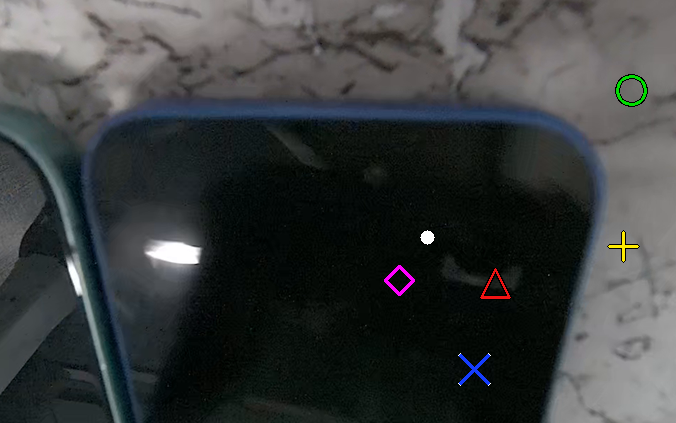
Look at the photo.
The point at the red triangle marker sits 7.1 centimeters from the camera.
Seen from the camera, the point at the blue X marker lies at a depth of 7.7 centimeters.
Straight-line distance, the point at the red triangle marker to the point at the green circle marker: 2.9 centimeters.
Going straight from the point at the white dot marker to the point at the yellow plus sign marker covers 3.1 centimeters.
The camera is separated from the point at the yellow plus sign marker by 7.6 centimeters.
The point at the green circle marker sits 6.8 centimeters from the camera.
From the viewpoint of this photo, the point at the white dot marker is 6.9 centimeters away.
